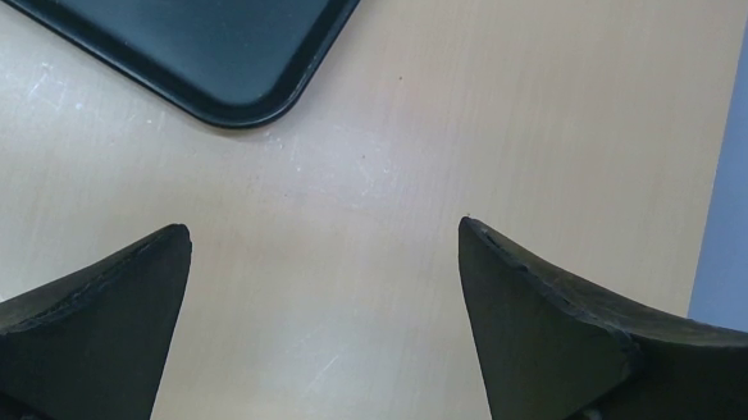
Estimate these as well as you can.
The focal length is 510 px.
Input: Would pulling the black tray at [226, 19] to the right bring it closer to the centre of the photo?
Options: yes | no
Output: yes
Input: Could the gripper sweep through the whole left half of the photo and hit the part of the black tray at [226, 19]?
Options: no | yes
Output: yes
